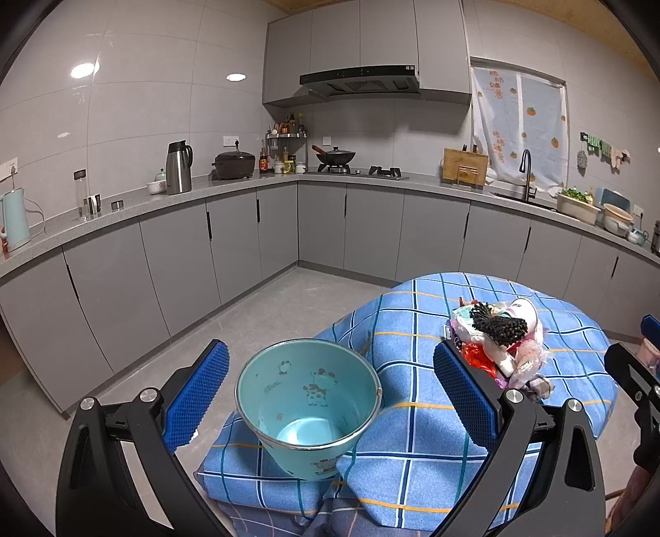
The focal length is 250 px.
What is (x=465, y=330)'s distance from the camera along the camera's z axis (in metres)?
0.352

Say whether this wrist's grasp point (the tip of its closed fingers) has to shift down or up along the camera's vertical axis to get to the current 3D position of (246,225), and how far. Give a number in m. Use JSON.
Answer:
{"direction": "up", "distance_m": 0.312}

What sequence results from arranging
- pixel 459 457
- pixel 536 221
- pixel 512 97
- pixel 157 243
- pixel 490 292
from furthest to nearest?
pixel 512 97 > pixel 536 221 > pixel 157 243 > pixel 490 292 > pixel 459 457

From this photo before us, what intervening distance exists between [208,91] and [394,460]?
2.223m

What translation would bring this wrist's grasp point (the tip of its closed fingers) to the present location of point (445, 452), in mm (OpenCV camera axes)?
(148, 196, 109)

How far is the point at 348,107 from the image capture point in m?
1.958

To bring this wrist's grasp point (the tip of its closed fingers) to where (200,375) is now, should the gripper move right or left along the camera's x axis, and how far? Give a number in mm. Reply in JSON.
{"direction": "left", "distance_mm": 50}

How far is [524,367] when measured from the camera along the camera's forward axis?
0.786 feet

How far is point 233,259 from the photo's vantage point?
144.4 cm

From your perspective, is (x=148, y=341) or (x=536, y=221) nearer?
(x=148, y=341)

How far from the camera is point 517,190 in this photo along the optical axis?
1573 millimetres

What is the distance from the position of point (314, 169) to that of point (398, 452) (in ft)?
7.133

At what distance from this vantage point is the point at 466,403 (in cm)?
7.6

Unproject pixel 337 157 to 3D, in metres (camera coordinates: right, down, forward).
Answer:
(0.057, -0.869, 1.821)

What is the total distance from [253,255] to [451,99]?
187.9 centimetres

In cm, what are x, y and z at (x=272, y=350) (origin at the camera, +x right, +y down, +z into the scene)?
(-10.2, 13.9, 42.3)

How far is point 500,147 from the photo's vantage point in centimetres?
154.9

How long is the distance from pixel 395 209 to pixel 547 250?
3.533 feet

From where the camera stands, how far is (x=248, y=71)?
164.5 centimetres

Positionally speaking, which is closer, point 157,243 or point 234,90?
point 157,243

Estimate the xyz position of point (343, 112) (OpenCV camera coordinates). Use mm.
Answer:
(123, -1440, 1998)

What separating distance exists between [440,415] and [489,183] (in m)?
2.014

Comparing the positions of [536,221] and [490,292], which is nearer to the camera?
[490,292]

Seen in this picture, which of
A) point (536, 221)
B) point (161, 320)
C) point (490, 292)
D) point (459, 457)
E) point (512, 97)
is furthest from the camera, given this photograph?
point (512, 97)

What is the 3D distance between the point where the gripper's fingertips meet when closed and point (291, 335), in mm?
1292

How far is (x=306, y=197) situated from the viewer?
1.860 meters

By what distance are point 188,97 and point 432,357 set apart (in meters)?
2.032
